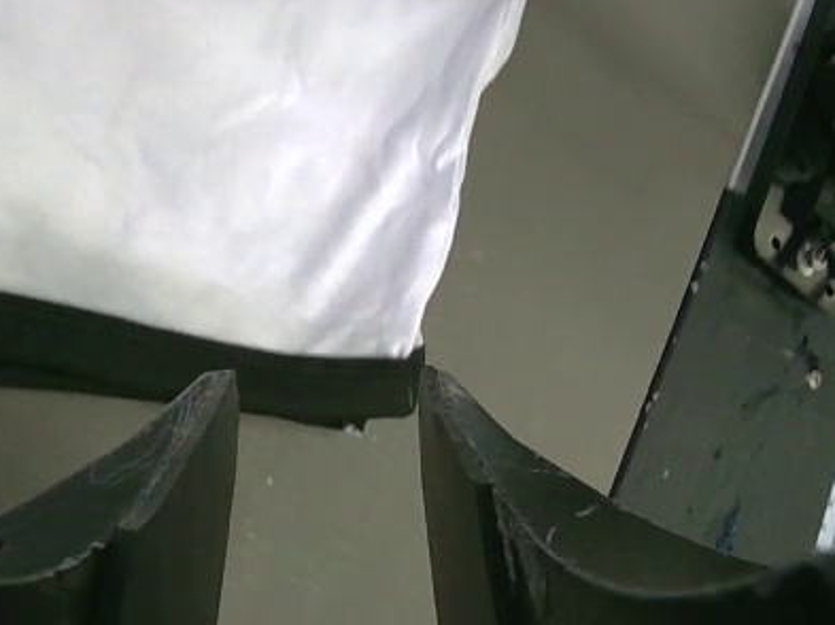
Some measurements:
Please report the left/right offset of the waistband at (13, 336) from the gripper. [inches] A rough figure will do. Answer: Left by 3 inches
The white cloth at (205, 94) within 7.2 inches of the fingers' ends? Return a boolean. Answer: True
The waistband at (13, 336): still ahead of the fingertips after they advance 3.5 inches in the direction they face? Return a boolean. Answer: False
